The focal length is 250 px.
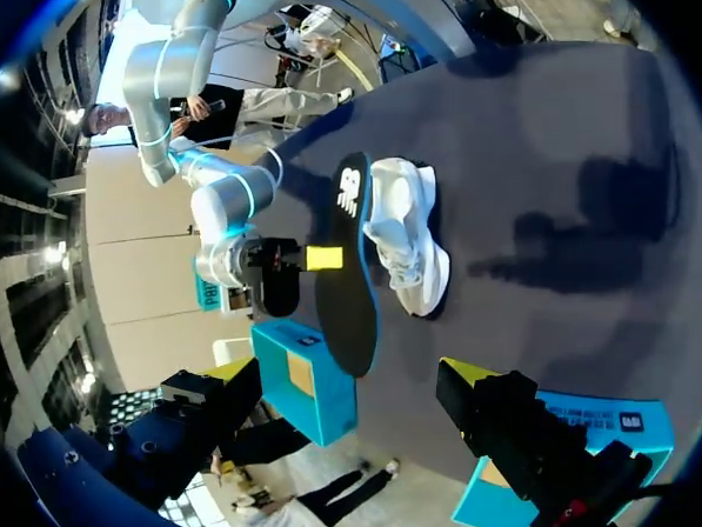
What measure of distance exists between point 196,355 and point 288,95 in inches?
95.97

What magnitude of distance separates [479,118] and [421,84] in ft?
0.519

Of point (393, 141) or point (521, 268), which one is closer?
point (521, 268)

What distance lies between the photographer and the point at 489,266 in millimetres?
378

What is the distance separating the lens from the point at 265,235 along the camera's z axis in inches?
36.82

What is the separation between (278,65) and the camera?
81.45 inches

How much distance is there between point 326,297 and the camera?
29.8cm

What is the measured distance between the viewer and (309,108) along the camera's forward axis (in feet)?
4.684

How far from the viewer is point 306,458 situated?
2.560 meters

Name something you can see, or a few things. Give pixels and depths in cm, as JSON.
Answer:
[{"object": "shoe", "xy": [407, 233], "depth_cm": 37.0}, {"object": "insole", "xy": [346, 285], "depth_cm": 27.2}]

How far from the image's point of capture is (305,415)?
69.9cm

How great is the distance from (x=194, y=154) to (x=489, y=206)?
69.4 centimetres

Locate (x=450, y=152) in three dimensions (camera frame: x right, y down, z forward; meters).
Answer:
(0.185, -0.207, 0.402)

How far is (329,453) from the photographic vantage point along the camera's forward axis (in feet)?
7.066

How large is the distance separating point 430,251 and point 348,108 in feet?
1.459

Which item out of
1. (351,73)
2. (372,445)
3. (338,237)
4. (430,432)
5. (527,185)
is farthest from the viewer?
(351,73)

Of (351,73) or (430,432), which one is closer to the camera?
(430,432)

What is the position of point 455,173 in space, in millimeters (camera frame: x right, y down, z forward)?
(189, -164, 402)
